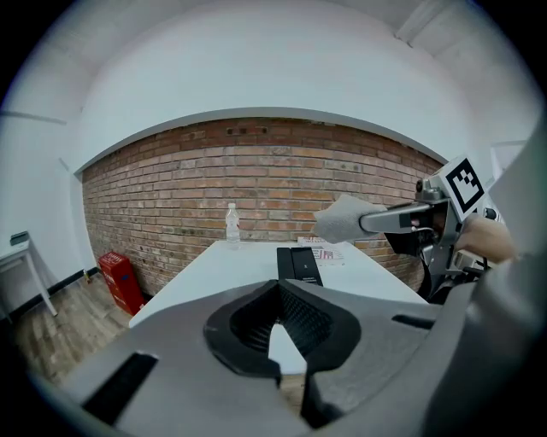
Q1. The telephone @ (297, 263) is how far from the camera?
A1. 373 mm

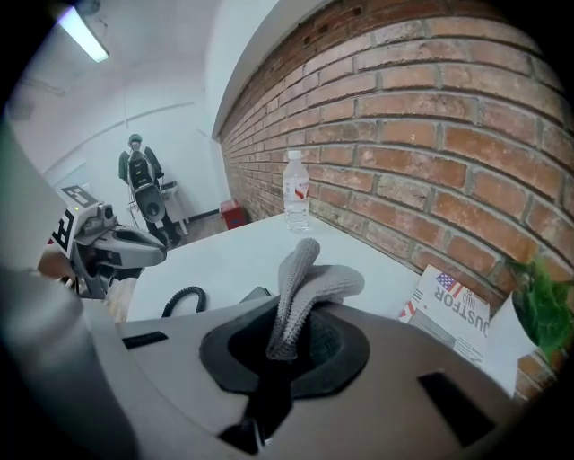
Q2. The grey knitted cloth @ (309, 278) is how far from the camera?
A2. 100 mm

